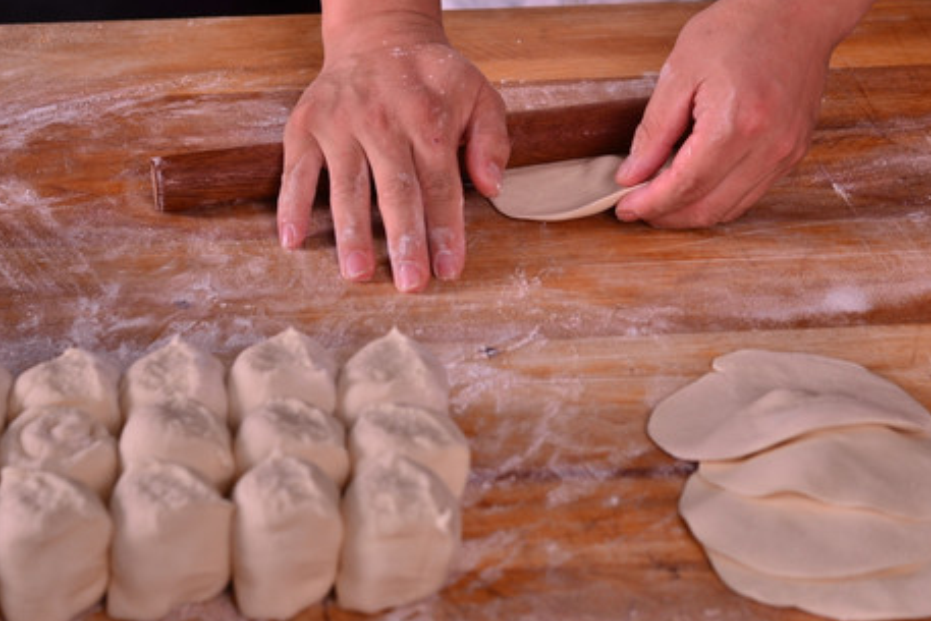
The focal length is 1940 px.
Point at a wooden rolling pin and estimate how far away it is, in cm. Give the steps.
Position in the image: (524, 131)
Endpoints: (153, 188), (642, 110)
Span in pixels = √((642 - 153)² + (188 - 110)²) = 495 px
Real span ≈ 30.8 cm
Distance from the camera = focal length × real span / span in pixels = 1940 × 30.8 / 495 = 120.7 cm
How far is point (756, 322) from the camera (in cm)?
108.9
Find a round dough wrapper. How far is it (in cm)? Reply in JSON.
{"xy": [887, 585], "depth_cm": 92.1}
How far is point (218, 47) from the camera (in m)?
1.344
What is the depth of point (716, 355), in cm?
106.5
